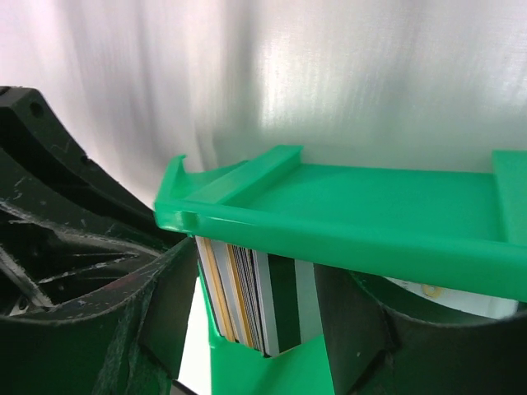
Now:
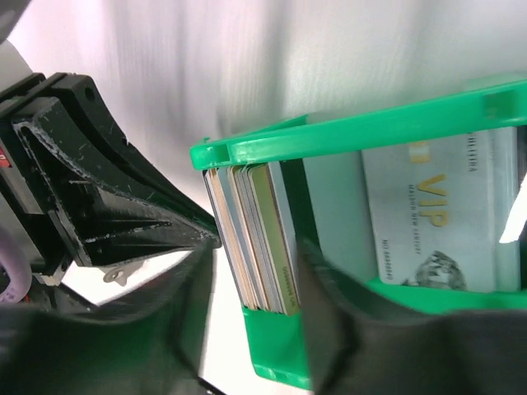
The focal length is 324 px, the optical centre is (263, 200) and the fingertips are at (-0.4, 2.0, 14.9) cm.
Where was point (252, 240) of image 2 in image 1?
[237, 288]
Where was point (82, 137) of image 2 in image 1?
[20, 169]
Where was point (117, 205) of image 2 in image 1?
[73, 240]
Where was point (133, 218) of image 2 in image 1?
[95, 251]
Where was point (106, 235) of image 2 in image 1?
[64, 274]
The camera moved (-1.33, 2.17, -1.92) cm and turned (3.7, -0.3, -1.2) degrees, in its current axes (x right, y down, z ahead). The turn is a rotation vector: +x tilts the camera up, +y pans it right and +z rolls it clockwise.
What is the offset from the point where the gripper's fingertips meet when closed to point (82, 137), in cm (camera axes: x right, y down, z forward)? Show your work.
In image 1: (20, 169)
Lens distortion: small
Without the rotation = (20, 169) rotated by (-3.7, 0.3, 1.2) degrees = (24, 185)
Shift in x = 24 - 82 = -58 px
Pixels from centre = 24 - 263 = -239 px
Depth = (focal length * move right - pixels from centre * move ahead) / shift = (324 * (-1.33) - (-239) * (-1.92)) / (-58) = (-430.92 - 458.88) / (-58) = -889.8 / (-58) = 15.3 cm
Right of the camera = (x - centre x) * depth / focal length = (82 - 263) * 15.3 / 324 = -8.5 cm
Down from the camera = (y - centre y) * depth / focal length = (137 - 200) * 15.3 / 324 = -3.0 cm
From the fingertips = (right, down, depth) - fingertips = (-8.5, -3.0, 15.3) - (-0.4, 2.0, 14.9) = (-8.1, -5.0, 0.4) cm
Between the fingers? no
